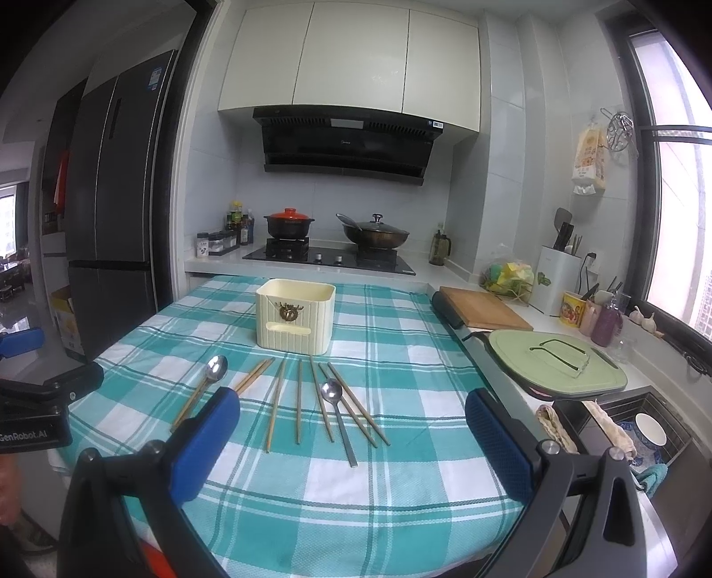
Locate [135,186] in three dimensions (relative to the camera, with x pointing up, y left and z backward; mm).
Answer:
(534, 956, -837)

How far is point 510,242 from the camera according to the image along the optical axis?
106.1 centimetres

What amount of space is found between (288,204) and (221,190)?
404 mm

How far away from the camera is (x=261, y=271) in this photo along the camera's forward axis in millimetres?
1039

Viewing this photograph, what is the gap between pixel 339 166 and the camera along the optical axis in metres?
1.331

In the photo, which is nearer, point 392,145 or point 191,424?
point 191,424

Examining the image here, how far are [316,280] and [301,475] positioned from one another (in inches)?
32.49

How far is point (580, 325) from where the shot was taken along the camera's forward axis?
717 millimetres

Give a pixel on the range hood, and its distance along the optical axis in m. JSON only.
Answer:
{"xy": [343, 142], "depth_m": 1.216}

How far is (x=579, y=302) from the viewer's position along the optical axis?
714mm

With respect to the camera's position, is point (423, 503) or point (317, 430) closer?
point (423, 503)

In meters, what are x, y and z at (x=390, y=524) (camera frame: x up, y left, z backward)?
(-0.248, -0.045, -0.237)

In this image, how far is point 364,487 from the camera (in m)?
0.286

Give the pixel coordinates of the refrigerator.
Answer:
(116, 191)

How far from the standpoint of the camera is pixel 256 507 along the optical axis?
0.237m

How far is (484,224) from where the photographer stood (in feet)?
3.418

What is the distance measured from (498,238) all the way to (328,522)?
47.01 inches

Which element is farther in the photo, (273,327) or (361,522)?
(273,327)

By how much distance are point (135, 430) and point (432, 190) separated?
166.2 centimetres
